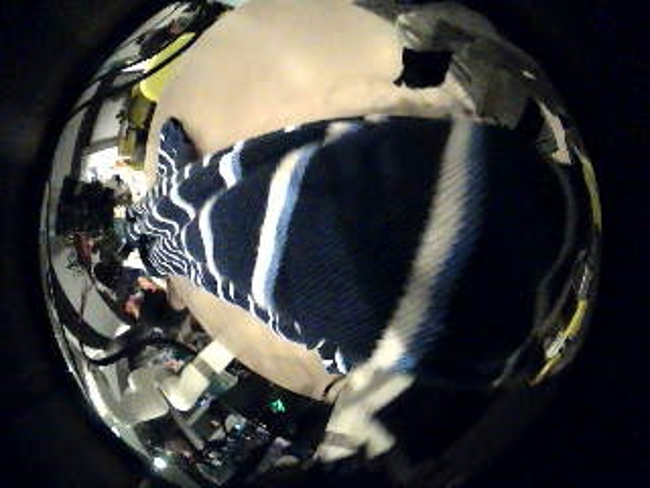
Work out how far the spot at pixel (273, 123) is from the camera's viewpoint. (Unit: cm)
Roughly 10.5 centimeters from the viewpoint.
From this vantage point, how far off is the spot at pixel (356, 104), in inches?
Depth: 3.2 inches.
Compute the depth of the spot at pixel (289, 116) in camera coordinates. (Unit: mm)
Around 100 millimeters.
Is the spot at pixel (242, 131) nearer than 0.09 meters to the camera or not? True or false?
False.
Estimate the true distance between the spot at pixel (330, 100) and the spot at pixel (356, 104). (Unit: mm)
Straight line: 20 millimeters.
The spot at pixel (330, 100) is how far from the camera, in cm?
I'd say 8.6 centimeters.
